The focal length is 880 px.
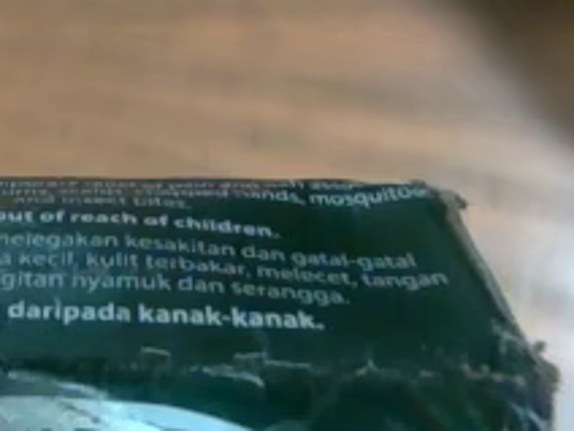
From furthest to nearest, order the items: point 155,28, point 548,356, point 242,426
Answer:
point 155,28 > point 548,356 > point 242,426

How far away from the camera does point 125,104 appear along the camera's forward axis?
0.614ft

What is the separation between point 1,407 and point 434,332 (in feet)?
0.107

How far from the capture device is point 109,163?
0.201 meters

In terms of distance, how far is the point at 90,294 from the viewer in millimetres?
67

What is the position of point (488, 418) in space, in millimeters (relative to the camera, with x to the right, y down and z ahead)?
(14, 14, 68)

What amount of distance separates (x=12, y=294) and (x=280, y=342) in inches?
0.80

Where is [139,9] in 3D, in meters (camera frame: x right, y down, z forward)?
(-0.029, -0.041, 0.171)

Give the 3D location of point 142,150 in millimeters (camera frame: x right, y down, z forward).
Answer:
(-32, -14, 191)

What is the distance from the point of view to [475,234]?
0.483 feet

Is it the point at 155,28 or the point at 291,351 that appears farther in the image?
the point at 155,28

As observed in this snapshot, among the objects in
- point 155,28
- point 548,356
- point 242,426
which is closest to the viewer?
point 242,426

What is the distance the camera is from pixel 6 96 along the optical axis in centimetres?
21.6

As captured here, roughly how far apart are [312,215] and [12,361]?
0.033 m

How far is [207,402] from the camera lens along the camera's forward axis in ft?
0.204

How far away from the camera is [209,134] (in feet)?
0.572

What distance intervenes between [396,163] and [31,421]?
0.099m

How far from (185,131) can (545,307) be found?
0.073m

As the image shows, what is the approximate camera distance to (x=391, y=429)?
0.217ft

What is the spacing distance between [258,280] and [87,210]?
1.7 centimetres

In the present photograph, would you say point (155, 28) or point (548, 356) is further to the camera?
point (155, 28)

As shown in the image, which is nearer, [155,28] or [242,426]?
[242,426]

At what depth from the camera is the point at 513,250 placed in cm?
14.4
